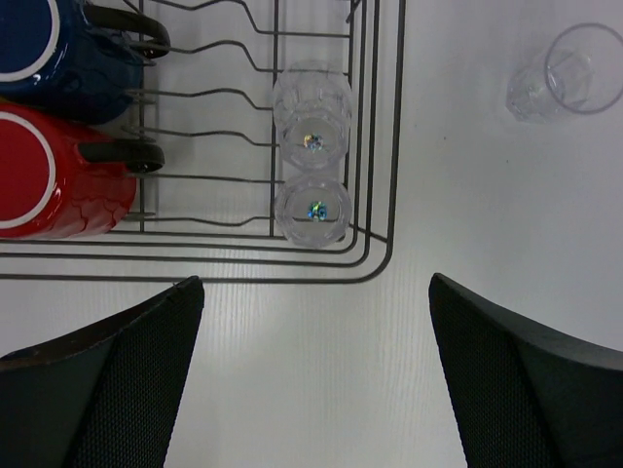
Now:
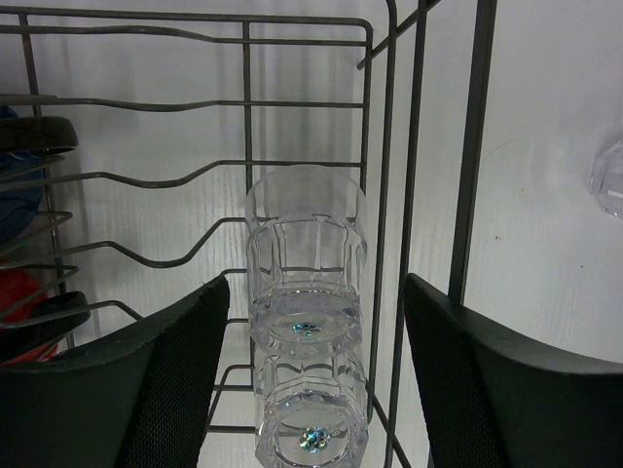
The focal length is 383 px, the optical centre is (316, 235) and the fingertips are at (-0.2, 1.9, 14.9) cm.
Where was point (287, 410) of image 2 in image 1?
[300, 190]
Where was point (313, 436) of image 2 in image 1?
[316, 208]
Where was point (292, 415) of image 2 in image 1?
[303, 193]
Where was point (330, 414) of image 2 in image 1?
[327, 193]
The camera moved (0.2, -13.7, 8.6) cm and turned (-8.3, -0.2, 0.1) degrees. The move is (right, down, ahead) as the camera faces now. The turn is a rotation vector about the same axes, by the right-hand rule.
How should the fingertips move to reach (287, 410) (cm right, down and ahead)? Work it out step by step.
Same point in image 1: (300, 190)
Lens distortion: small
Without the rotation = (300, 190) rotated by (8.3, 0.2, -0.1) degrees = (301, 132)
Disparity in y = 132 - 410 = -278 px
Pixels from centre = 132 - 235 = -103 px
Depth = (focal length * move down - pixels from centre * move ahead) / disparity = (383 * (-13.7) - (-103) * 8.6) / (-278) = (-5247.1 - (-885.8)) / (-278) = -4361.3 / (-278) = 15.7 cm
Right of the camera = (x - centre x) * depth / focal length = (287 - 316) * 15.7 / 383 = -1.2 cm
Down from the camera = (y - centre y) * depth / focal length = (410 - 235) * 15.7 / 383 = 7.2 cm
From the fingertips = (right, down, depth) - fingertips = (-1.2, 7.2, 15.7) - (-0.2, 1.9, 14.9) = (-1.0, 5.3, 0.8) cm
Between the fingers? no
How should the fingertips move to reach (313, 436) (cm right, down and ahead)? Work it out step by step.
Same point in image 1: (316, 208)
Lens distortion: small
Without the rotation = (316, 208) rotated by (8.3, 0.2, -0.1) degrees = (317, 151)
Disparity in y = 151 - 436 = -285 px
Pixels from centre = 151 - 235 = -84 px
Depth = (focal length * move down - pixels from centre * move ahead) / disparity = (383 * (-13.7) - (-84) * 8.6) / (-285) = (-5247.1 - (-722.4)) / (-285) = -4524.7 / (-285) = 15.9 cm
Right of the camera = (x - centre x) * depth / focal length = (313 - 316) * 15.9 / 383 = -0.1 cm
Down from the camera = (y - centre y) * depth / focal length = (436 - 235) * 15.9 / 383 = 8.3 cm
From the fingertips = (right, down, depth) - fingertips = (-0.1, 8.3, 15.9) - (-0.2, 1.9, 14.9) = (0.1, 6.4, 1.0) cm
Between the fingers? no
